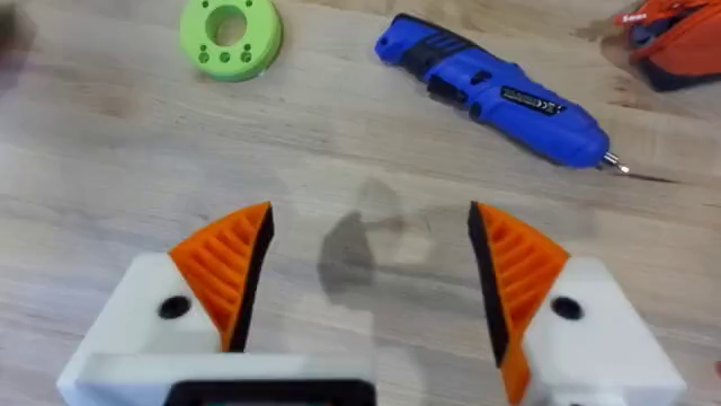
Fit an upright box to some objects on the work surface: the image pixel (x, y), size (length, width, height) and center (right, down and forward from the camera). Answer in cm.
1. blue electric screwdriver: [498, 93], [21.1, 4.9, 5.1], [11.1, -8.5, 33.6] cm

